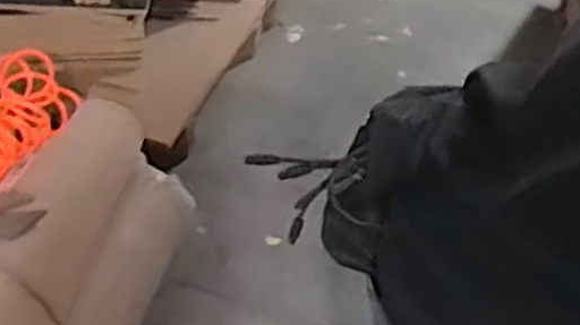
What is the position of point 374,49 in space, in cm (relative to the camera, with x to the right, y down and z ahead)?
(23.8, -32.0, 234.2)

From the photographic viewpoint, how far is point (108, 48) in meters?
1.847

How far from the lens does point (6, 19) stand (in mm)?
1781

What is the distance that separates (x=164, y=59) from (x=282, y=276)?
0.580m

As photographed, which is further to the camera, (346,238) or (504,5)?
(504,5)

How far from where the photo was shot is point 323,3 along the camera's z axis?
2.311 m

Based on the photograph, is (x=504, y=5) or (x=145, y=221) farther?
(x=504, y=5)

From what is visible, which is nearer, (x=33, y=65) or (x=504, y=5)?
(x=33, y=65)

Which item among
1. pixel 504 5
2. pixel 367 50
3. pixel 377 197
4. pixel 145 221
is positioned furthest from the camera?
pixel 504 5

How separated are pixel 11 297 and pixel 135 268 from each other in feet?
0.889

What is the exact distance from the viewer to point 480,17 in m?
2.707

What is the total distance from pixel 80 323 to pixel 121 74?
663mm

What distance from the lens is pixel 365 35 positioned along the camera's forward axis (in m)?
2.361

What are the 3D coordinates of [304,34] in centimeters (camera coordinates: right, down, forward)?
(3.7, -33.9, 219.5)

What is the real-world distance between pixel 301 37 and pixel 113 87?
541 mm

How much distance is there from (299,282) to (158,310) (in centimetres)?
31.2

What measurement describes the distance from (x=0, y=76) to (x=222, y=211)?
0.548 metres

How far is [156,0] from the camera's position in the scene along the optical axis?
193.8 cm

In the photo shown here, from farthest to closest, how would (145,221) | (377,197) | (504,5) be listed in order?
(504,5), (145,221), (377,197)

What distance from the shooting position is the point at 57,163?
4.848 ft

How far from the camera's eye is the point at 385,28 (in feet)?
7.820

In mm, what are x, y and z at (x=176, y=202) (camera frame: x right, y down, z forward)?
(-212, 73, 1570)

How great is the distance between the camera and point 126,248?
58.45 inches
